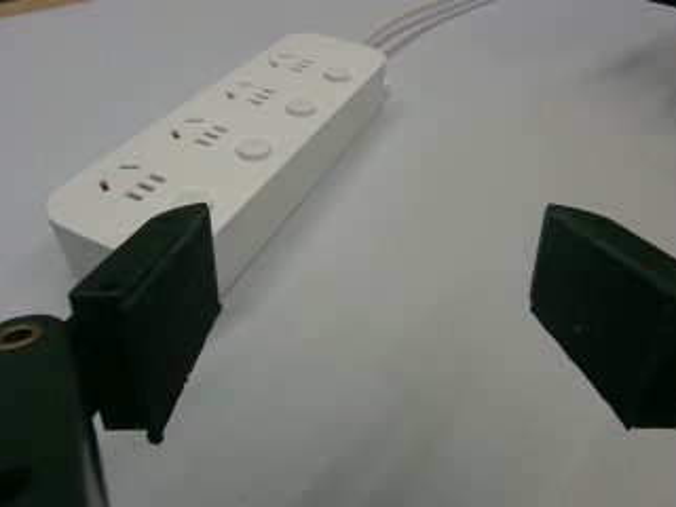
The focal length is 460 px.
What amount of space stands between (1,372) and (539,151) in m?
0.275

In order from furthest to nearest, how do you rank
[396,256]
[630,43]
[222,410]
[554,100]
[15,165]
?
1. [630,43]
2. [554,100]
3. [15,165]
4. [396,256]
5. [222,410]

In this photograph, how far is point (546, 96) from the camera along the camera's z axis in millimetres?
318

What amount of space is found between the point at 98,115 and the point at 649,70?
404 millimetres

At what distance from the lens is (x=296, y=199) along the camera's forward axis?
0.715ft

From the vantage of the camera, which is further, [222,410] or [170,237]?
[222,410]

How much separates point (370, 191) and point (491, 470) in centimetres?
14.0

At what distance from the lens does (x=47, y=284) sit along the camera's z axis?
0.185 meters

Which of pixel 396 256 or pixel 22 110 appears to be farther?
pixel 22 110

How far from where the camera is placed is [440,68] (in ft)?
1.118

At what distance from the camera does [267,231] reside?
0.653ft

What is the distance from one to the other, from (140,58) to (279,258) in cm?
23.0

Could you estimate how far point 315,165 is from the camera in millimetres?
227

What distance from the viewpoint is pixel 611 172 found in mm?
257

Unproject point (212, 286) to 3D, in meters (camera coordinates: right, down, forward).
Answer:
(-0.029, 0.008, 0.105)

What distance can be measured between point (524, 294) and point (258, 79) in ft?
0.569

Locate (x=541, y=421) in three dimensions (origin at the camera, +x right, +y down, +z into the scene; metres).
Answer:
(0.068, 0.056, 0.152)

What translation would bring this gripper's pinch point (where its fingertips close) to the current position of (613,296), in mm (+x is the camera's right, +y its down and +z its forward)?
(38, 6, -31)

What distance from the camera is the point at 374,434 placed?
0.147m

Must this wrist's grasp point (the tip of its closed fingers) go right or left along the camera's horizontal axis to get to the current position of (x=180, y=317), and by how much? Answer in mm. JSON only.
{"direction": "left", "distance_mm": 42}

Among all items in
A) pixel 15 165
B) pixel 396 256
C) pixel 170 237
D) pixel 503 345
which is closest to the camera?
pixel 170 237

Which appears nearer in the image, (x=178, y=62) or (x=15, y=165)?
(x=15, y=165)

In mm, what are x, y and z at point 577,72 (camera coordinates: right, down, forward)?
(184, -139, 348)

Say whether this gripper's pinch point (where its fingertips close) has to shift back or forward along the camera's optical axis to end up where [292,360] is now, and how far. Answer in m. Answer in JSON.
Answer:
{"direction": "forward", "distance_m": 0.053}

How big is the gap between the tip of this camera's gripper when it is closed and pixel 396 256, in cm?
9.3

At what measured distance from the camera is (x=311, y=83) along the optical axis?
0.811 feet

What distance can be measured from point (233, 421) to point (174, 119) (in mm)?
142
